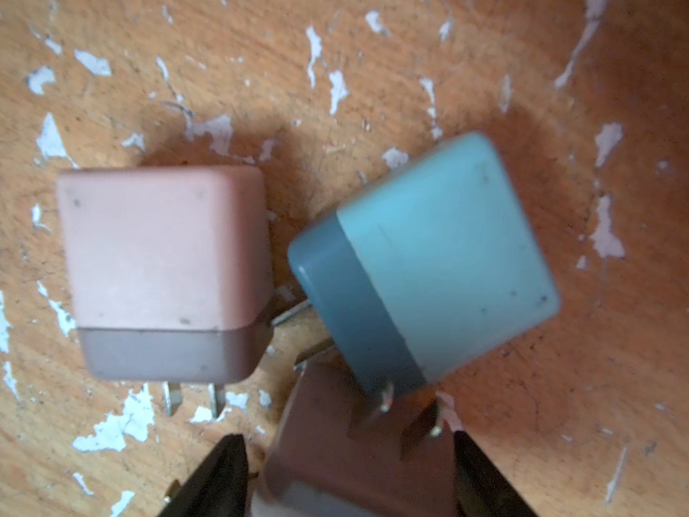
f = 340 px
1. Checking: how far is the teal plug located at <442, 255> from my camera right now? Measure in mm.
Approx. 68 mm
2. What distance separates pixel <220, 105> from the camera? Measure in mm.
Approx. 89 mm
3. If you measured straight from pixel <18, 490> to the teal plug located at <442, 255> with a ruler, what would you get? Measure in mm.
Approx. 174 mm
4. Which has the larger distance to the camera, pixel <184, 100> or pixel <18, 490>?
Pixel <18, 490>
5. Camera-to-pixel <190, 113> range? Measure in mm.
Approx. 90 mm
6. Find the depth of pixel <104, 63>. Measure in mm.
Approx. 88 mm
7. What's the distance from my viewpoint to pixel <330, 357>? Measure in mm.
Approx. 101 mm
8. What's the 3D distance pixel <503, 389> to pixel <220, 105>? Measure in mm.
Approx. 111 mm
